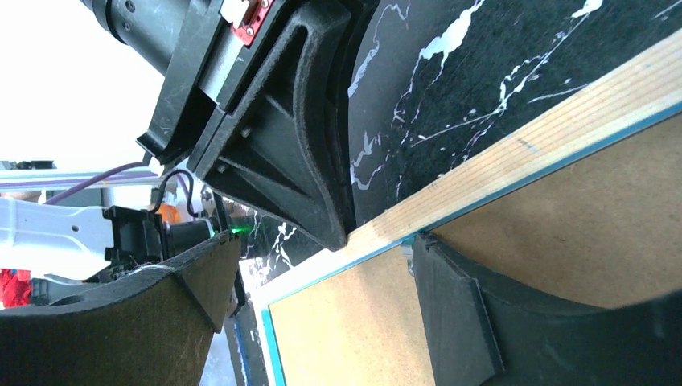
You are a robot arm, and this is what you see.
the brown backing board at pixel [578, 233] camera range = 10.3cm
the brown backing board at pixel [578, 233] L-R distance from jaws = right by 7.8cm
